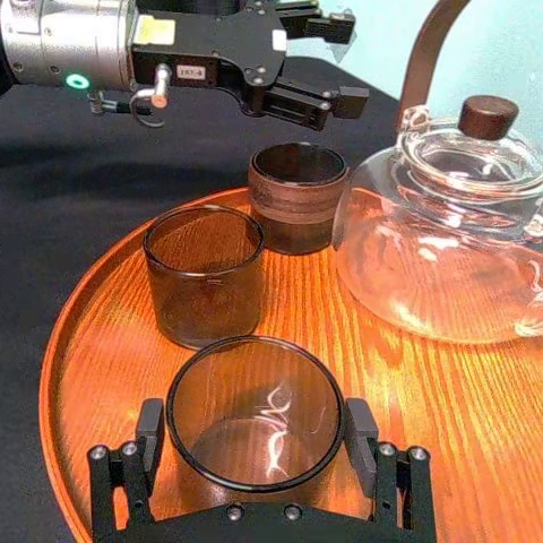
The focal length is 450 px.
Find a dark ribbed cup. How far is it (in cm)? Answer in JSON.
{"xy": [296, 195], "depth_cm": 29.6}
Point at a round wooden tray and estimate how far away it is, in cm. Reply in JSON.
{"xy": [102, 373], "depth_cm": 24.7}
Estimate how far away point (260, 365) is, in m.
0.193
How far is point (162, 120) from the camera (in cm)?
54.4
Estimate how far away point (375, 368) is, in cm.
25.0
